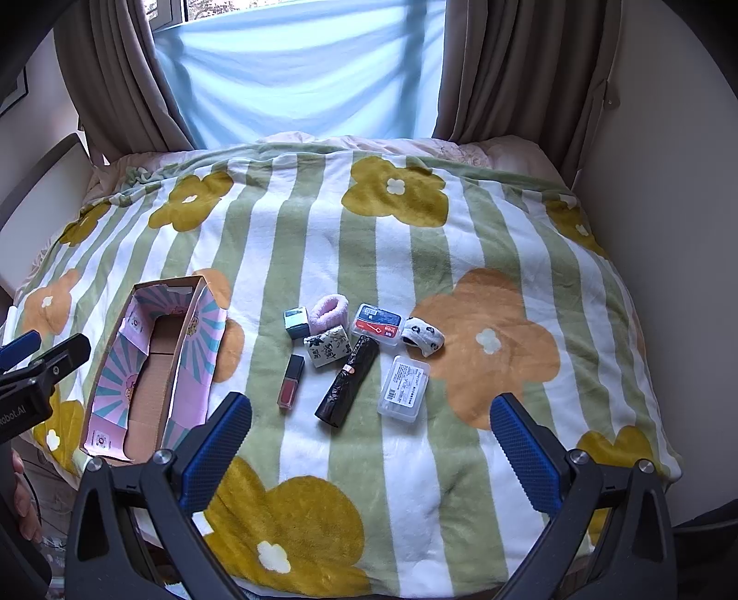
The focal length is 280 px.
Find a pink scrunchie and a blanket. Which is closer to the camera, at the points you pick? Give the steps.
Pink scrunchie: at (329, 313), depth ~ 42.6 cm
Blanket: at (375, 505), depth ~ 28.7 cm
Depths: 28.7 < 42.6
Closer: blanket
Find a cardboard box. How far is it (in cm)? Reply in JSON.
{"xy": [157, 365], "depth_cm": 39.8}
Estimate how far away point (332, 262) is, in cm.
52.8
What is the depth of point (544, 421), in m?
0.357
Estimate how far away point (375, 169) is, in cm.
63.8
